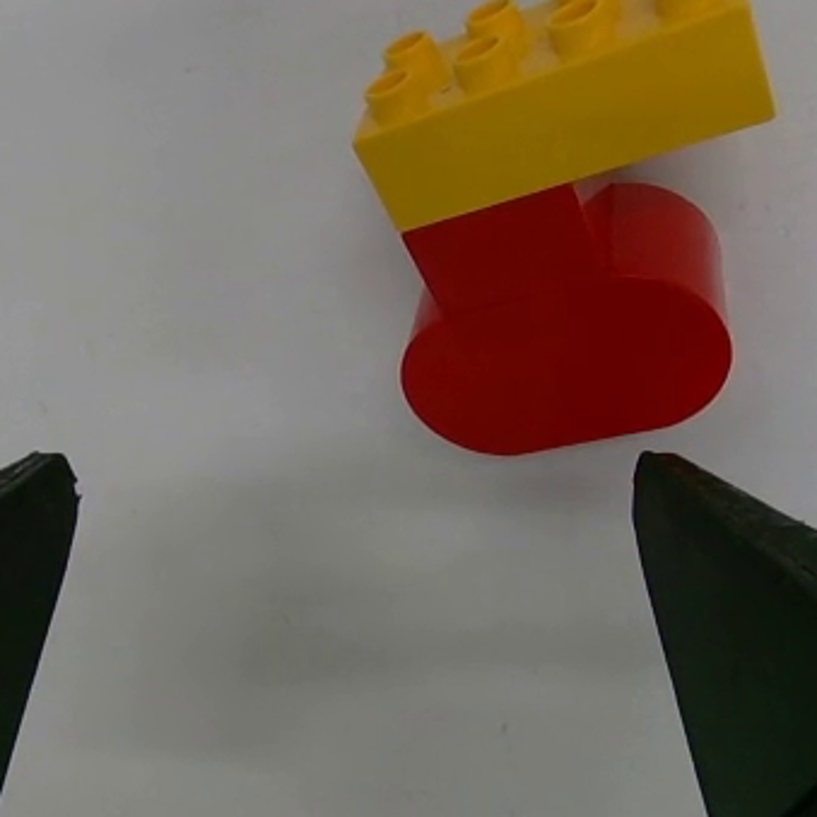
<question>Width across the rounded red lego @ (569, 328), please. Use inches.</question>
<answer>2.2</answer>
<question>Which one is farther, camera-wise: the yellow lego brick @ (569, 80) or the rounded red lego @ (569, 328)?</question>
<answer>rounded red lego</answer>
